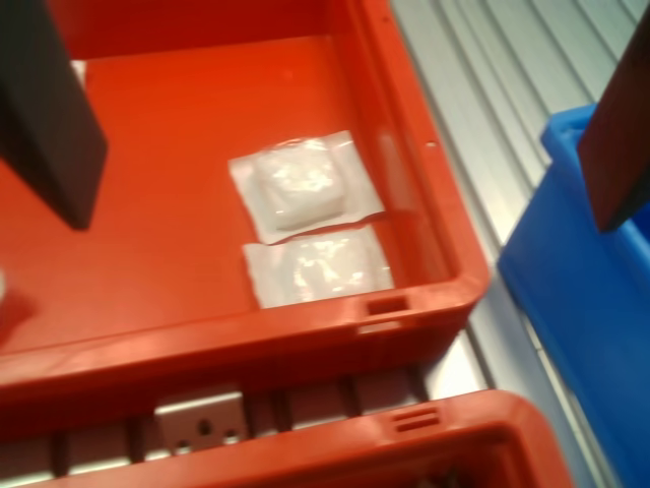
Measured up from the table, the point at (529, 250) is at 1.7 inches.
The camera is 13.7 inches above the table.
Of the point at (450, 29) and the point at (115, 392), the point at (450, 29) is lower.
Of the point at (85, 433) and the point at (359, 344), the point at (359, 344) is higher.
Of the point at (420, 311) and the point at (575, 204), the point at (575, 204) is higher.
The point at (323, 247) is 1.3 inches above the table.
